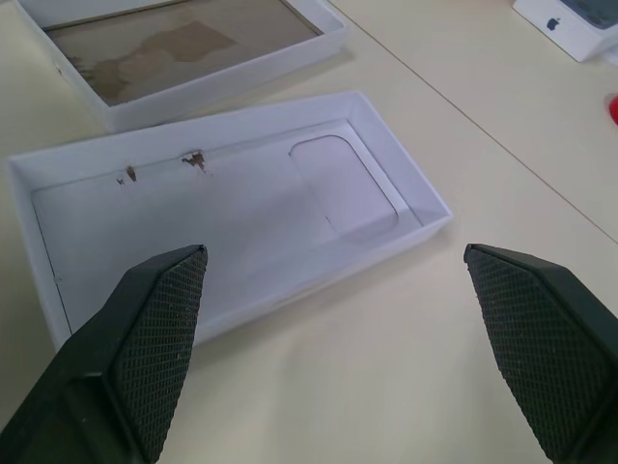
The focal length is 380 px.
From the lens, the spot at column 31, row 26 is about 9 in away.
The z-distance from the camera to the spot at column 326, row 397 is 7 in.
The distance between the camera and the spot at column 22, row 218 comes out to 6 in.
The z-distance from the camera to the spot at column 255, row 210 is 8 in.
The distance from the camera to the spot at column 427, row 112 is 12 in.
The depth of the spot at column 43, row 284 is 6 in.
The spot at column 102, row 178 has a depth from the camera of 8 in.
